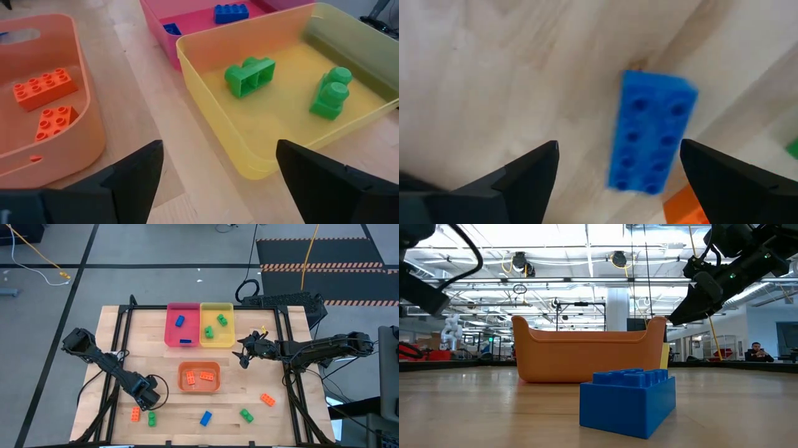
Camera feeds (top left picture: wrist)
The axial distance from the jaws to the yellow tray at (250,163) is 4cm.
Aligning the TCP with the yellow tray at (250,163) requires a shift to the right.
